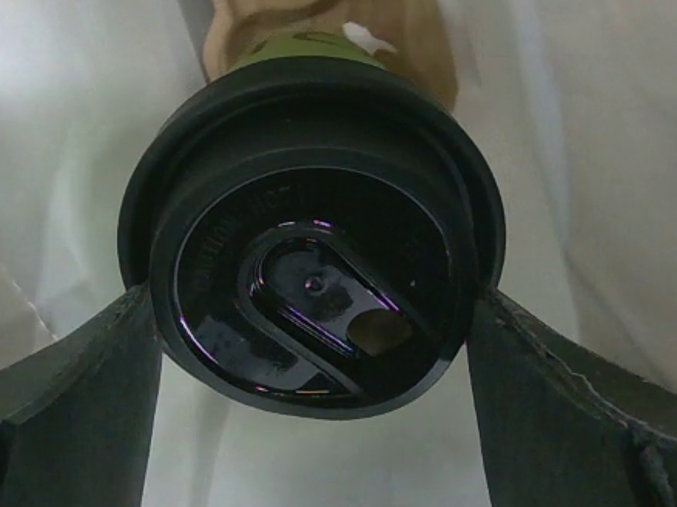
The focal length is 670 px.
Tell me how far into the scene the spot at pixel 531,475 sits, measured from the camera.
0.102 meters.

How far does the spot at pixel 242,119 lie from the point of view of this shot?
0.132 meters.

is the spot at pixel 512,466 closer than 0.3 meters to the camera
Yes.

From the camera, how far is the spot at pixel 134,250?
0.144 meters.

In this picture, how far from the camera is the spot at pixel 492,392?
0.124 meters.

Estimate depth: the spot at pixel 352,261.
0.137 meters.

